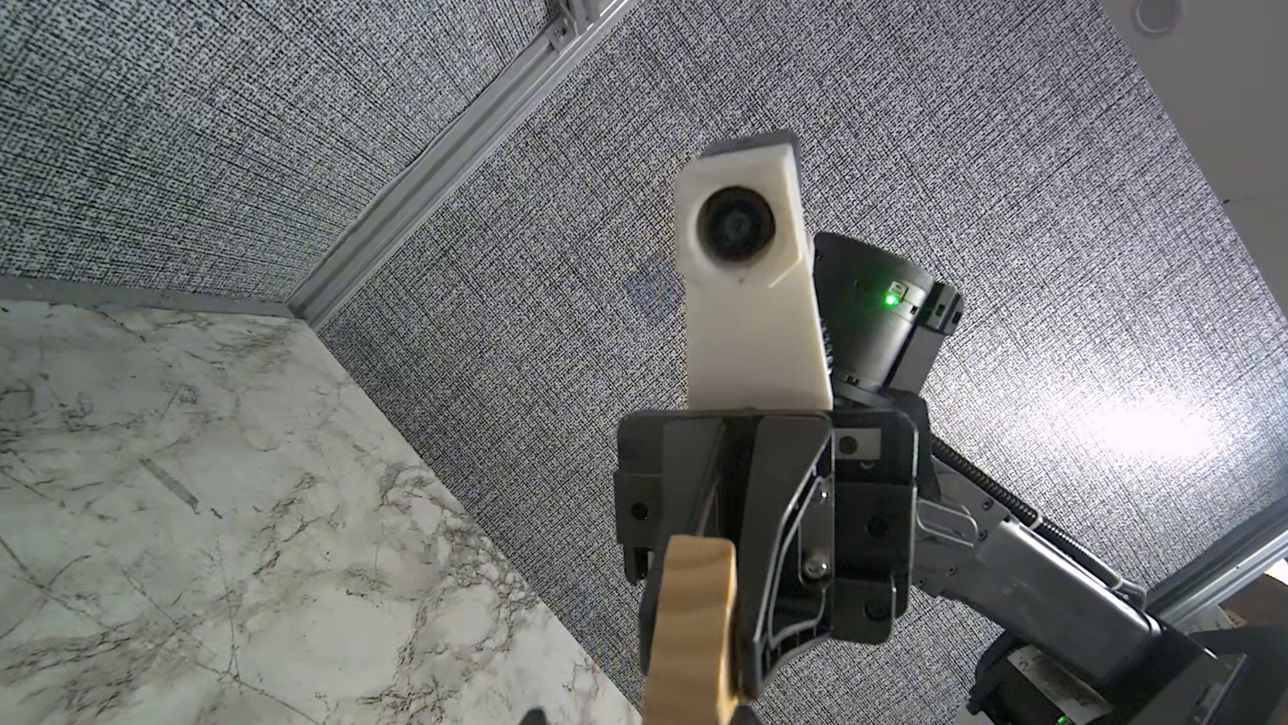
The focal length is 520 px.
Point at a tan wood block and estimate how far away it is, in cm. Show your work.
Position in the image: (690, 702)
Edge pixels: (650, 652), (731, 664)
Size in the image = sqrt((731 - 650)^2 + (664 - 652)^2) = 82 px
Real size: about 1.5 cm
Depth = focal length * real size / size in the image = 520 * 1.5 / 82 = 9.5 cm
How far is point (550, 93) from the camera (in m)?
0.631
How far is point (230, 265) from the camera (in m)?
0.528
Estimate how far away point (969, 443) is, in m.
0.676
